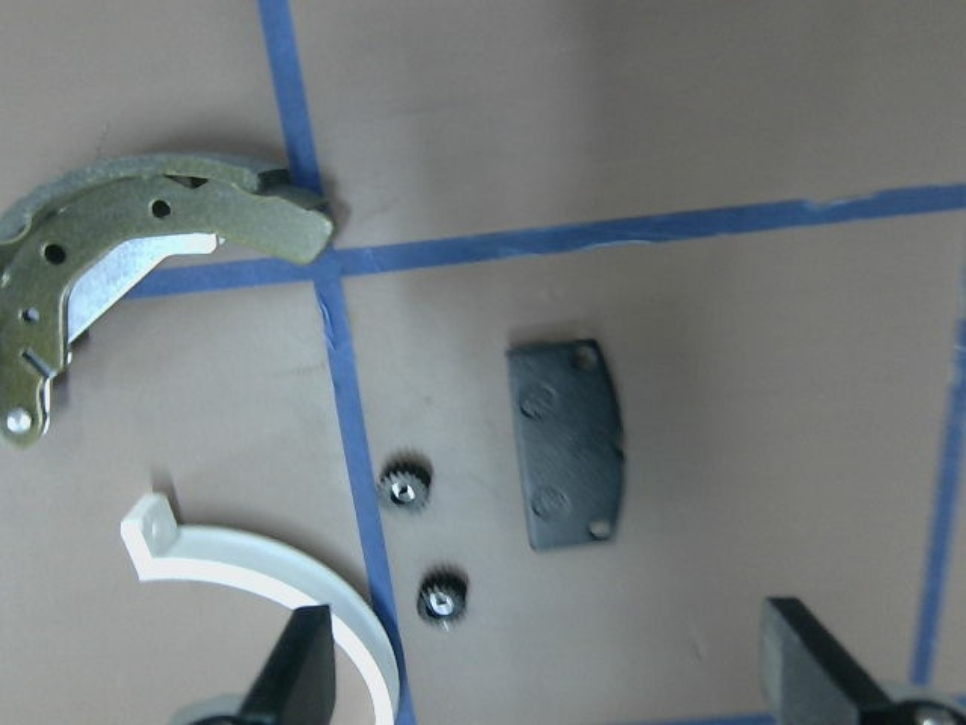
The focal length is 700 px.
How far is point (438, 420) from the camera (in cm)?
28.0
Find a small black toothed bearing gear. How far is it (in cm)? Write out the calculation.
Location: (403, 482)
Edge pixels: (379, 480), (428, 489)
Size in the image = √((428 - 379)² + (489 - 480)²) = 50 px
Actual size ≈ 2.0 cm
Distance = focal length × actual size / size in the image = 700 × 2.0 / 50 = 28.0 cm
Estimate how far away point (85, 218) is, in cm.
23.3
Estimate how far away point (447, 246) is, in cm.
25.7
